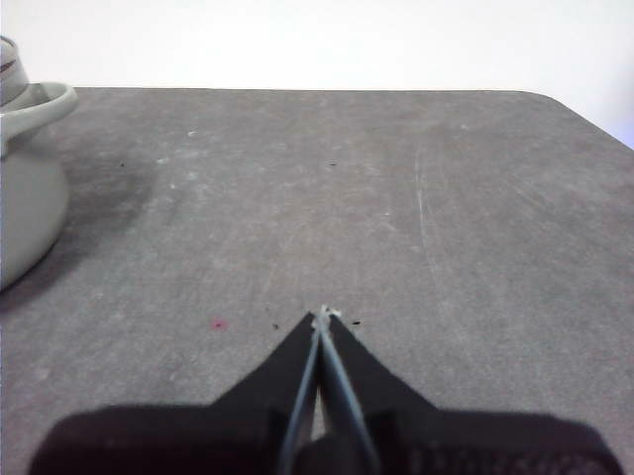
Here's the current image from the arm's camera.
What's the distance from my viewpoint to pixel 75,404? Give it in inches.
approximately 9.3 in
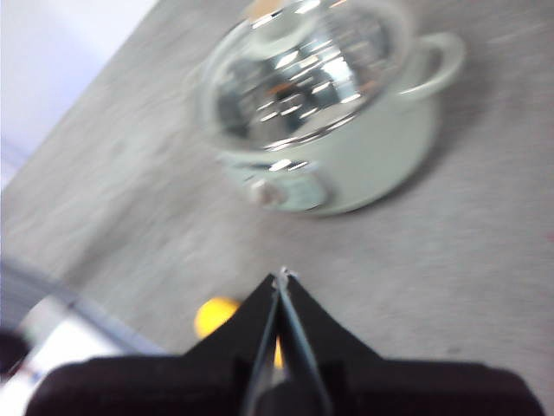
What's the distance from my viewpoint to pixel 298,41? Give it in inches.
approximately 14.8 in
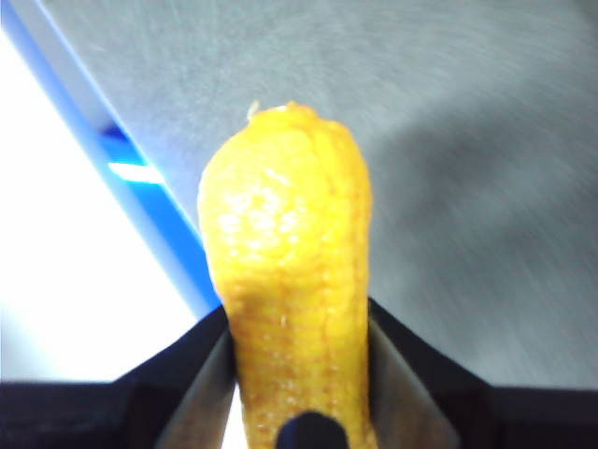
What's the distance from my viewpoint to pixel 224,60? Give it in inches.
approximately 8.2 in
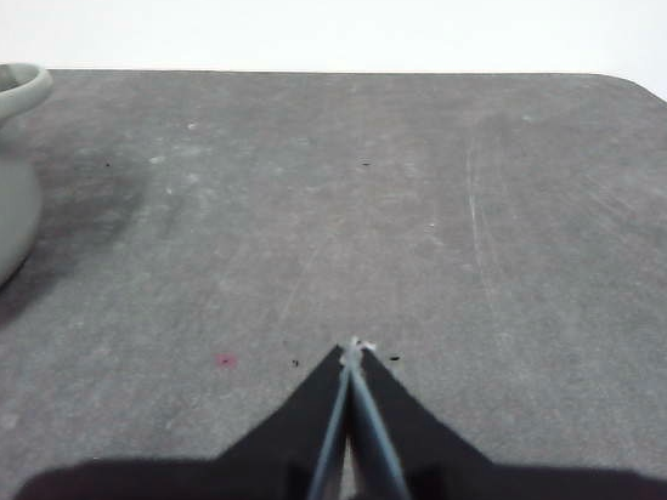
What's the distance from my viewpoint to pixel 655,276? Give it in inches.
approximately 13.8 in
